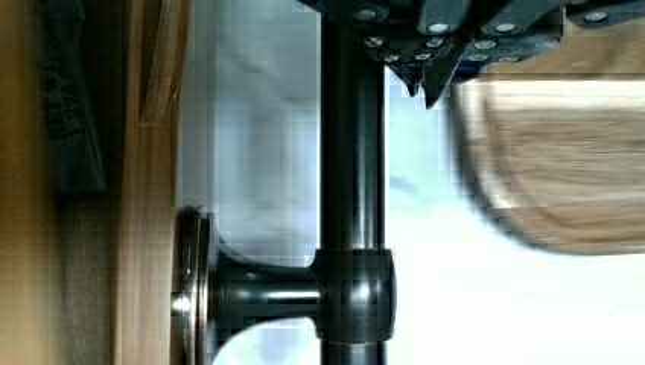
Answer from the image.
How far is point <556, 108> located from point <476, 230>, in millimeters? Around 73 millimetres.
How far is point <486, 218> located from point <305, 215>, in millimeters? Around 94 millimetres.
How far is point <448, 285> located from point <525, 161>, in millimeters? Around 72 millimetres.
How far away from the viewer does point <525, 161> sit, in millimeters? It's 232 millimetres away.
does the camera sit more than 110 millimetres from point <604, 168>
Yes or no? Yes
What's the z-distance of point <305, 215> from the camera, in millimeters? Roughly 229 millimetres.
